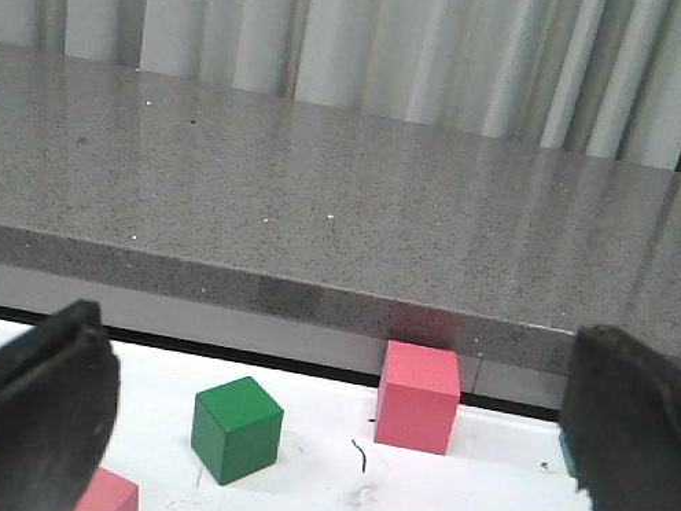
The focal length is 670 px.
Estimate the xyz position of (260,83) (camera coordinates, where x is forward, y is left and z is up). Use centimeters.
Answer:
(117.8, 14.2, 30.5)

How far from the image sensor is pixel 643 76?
112.4 centimetres

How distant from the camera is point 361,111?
1.19 m

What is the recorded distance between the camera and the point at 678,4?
105.9cm

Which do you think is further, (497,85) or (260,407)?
(497,85)

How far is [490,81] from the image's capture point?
1.13 metres

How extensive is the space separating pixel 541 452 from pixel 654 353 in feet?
1.75

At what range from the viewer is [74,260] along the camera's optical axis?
0.60 m

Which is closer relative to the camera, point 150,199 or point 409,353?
point 409,353

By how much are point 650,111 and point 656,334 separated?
66.0 cm

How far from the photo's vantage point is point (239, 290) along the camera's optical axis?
23.61 inches

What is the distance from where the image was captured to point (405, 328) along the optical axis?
0.60 m

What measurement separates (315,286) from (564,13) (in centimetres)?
75.9

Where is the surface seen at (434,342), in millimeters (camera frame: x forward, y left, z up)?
(599, -83, -77)

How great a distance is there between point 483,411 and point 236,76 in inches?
30.60

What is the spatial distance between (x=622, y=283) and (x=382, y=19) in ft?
2.10

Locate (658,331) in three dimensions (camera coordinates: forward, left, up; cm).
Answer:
(61.0, -28.6, -6.8)

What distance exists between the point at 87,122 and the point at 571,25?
764mm

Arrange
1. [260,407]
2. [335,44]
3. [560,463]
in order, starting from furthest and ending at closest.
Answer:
[335,44], [560,463], [260,407]

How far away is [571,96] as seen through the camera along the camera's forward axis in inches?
43.92

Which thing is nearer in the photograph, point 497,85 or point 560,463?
point 560,463

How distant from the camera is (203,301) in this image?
0.61 m

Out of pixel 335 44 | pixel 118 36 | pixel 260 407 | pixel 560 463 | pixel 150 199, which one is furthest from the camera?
pixel 118 36
